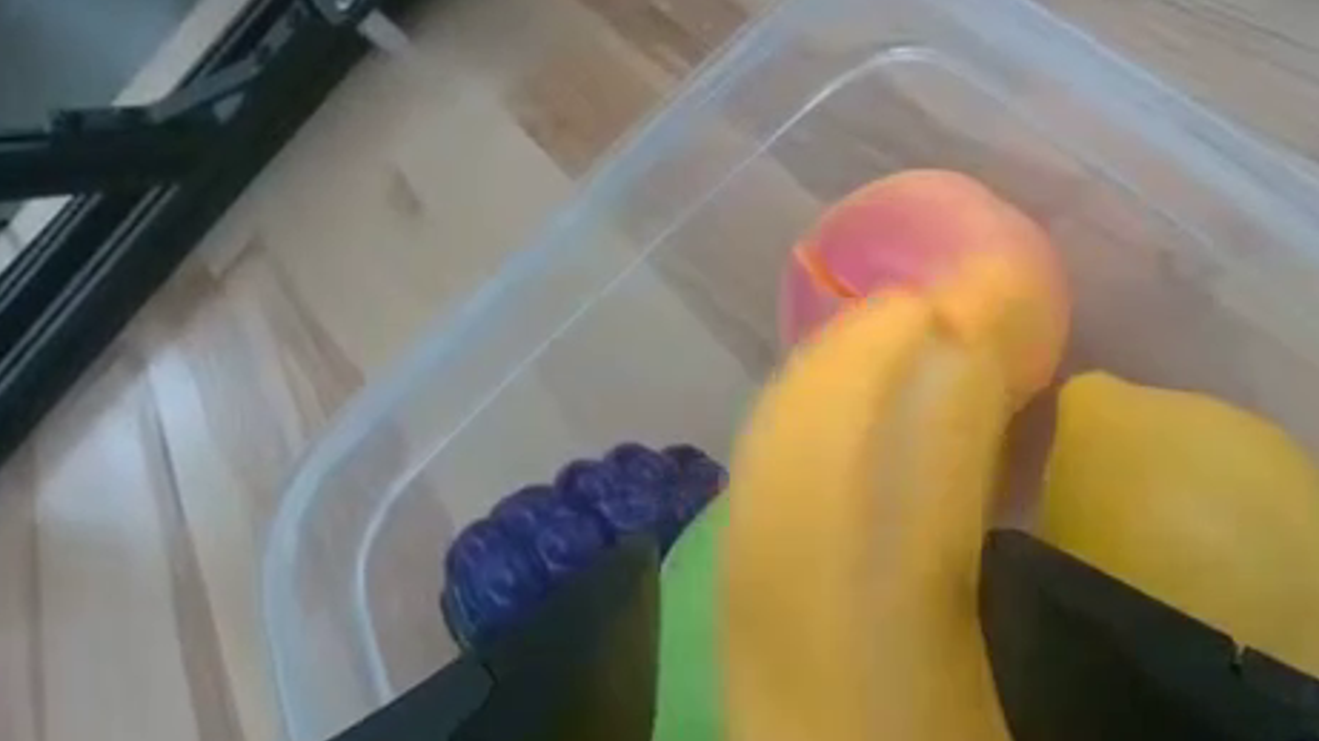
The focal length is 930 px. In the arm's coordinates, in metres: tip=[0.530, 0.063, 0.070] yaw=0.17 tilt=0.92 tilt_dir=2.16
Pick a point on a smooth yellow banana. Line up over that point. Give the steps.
Smooth yellow banana: at (888, 599)
Where the gripper would land: (822, 564)
Error right in the image ≈ 0.006 m
Error up in the image ≈ -0.004 m
Image right, in the arm's axes = (cos(yaw), sin(yaw)) = (cos(0.17), sin(0.17)) = (0.986, 0.169)
Image up, in the arm's axes = (-sin(yaw), cos(yaw)) = (-0.169, 0.986)
Move = error right × image right + error up × image up = 0.006 × (0.986, 0.169) + (-0.004) × (-0.169, 0.986) = (0.007, -0.003) m
Goal = tip + move = (0.530, 0.063) + (0.007, -0.003) = (0.537, 0.060) m
Length of the move = √(0.007² + (-0.003)²) = 0.008 m
Lined up already (within 0.02 m)? 0.008 < 0.02, so yes
